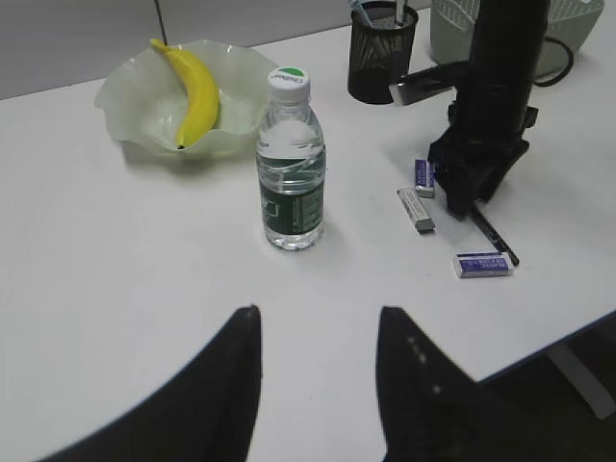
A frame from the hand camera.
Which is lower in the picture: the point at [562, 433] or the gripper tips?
the point at [562, 433]
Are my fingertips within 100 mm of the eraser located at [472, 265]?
no
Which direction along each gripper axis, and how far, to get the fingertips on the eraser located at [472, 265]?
145 mm right, then 127 mm down, then 286 mm forward
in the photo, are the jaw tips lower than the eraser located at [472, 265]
yes
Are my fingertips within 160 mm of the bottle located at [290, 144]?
no
